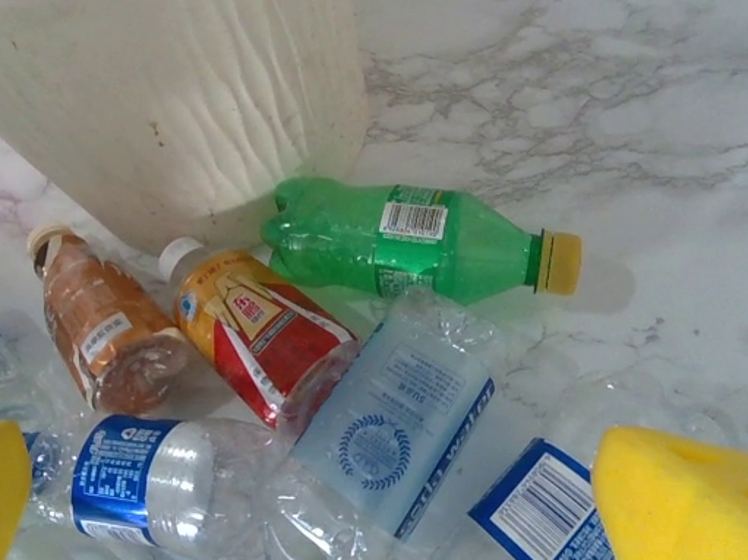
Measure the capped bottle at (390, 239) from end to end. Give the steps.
Physical span ≈ 15.8 cm
Opposite edges: (264, 226), (580, 260)
Span in pixels = √((580 − 264)² + (260 − 226)²) = 318 px
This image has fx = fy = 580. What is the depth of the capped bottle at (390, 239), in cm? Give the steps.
Depth = focal length × physical span ÷ span in pixels = 580 × 15.8 ÷ 318 = 28.8 cm
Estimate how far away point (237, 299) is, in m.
0.285
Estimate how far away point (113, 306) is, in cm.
30.1
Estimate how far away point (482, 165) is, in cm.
36.1
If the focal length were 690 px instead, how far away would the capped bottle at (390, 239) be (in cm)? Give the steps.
Depth = focal length × physical span ÷ span in pixels = 690 × 15.8 ÷ 318 = 34.3 cm
